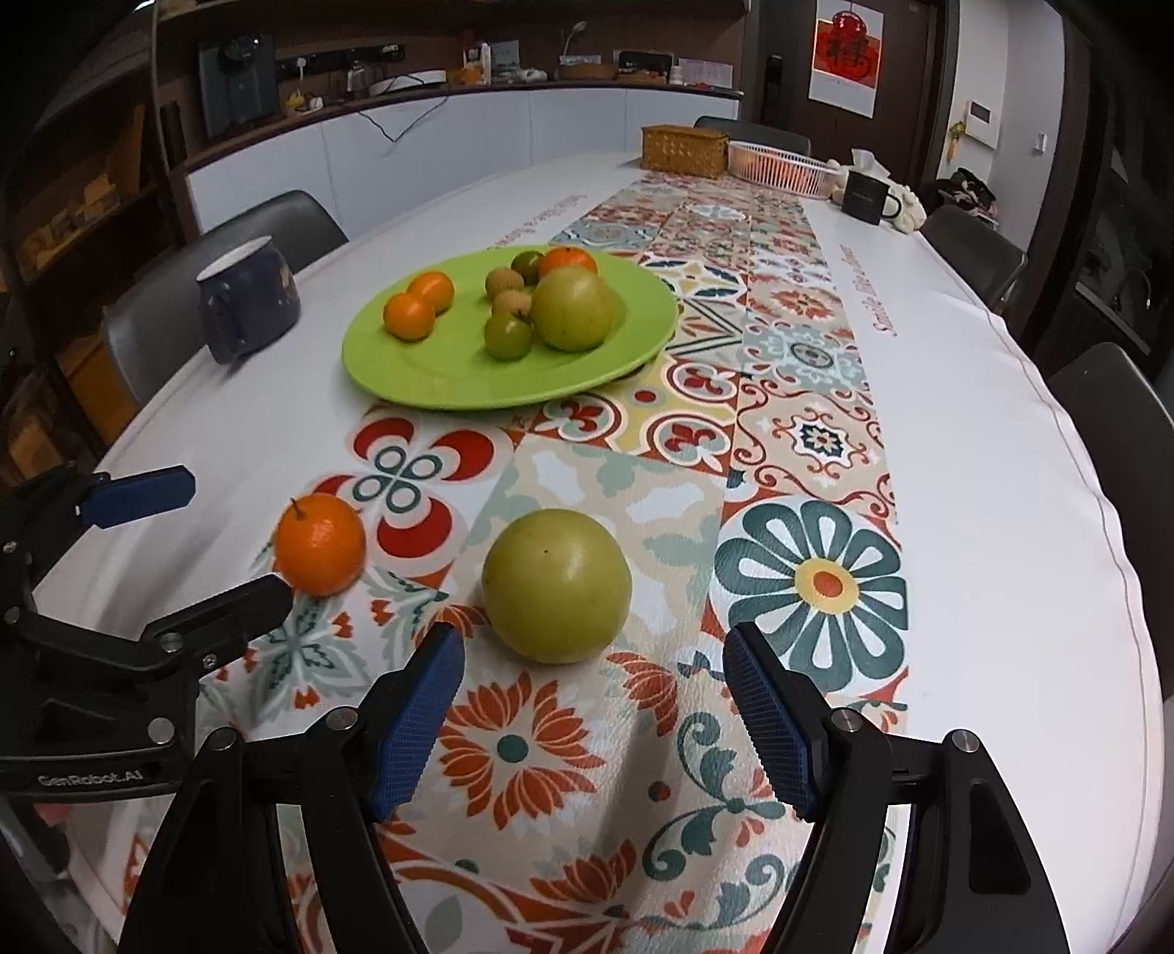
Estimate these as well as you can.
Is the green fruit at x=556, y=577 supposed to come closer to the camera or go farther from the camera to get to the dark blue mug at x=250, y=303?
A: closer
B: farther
B
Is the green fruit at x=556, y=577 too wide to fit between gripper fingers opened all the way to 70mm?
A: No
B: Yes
A
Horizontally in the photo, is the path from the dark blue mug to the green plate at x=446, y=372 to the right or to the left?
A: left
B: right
B
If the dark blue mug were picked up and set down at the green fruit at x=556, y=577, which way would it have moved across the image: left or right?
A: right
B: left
A
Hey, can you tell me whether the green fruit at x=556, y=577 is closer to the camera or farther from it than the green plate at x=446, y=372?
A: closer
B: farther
A
